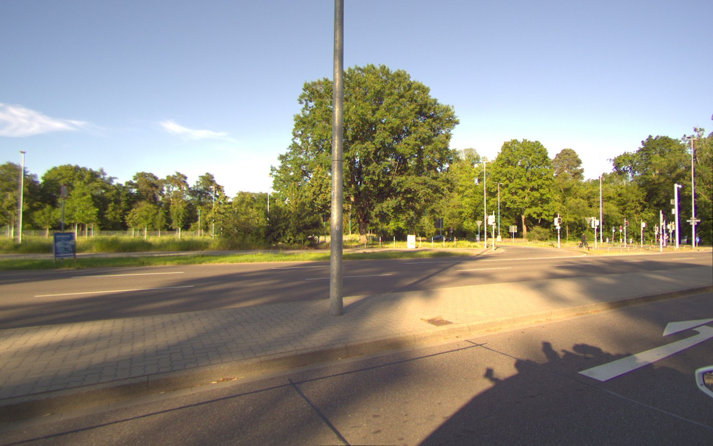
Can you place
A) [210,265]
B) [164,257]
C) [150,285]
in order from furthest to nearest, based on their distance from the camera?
[164,257] > [210,265] > [150,285]

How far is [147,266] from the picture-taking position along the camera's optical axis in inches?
513

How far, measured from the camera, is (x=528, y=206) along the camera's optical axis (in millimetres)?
74501

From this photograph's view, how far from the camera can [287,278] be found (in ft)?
33.2

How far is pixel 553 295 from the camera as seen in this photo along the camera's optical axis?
7.32m

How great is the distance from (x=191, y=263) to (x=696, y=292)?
1584cm

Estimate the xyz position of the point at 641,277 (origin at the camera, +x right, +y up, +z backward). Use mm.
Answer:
(7965, -1403, -10325)

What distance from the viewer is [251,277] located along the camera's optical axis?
33.4 ft

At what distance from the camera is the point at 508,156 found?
255 ft

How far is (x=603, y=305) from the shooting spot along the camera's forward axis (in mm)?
7081

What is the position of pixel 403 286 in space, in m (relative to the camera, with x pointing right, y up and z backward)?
(1.06, -1.41, -8.87)

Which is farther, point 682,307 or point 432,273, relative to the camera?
point 432,273

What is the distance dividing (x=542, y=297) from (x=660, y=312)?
6.61 feet

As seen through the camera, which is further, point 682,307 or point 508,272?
point 508,272

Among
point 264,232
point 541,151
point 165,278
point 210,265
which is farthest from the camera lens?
point 541,151

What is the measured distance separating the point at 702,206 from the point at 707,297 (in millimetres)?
71138

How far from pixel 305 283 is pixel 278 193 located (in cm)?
3220

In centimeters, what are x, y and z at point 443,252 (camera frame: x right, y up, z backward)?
(542, -164, -2349)

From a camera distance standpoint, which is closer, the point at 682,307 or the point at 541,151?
the point at 682,307

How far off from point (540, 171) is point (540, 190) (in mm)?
6606

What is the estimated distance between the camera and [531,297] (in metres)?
7.10

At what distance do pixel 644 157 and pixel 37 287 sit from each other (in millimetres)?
95487

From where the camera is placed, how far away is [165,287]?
831 cm
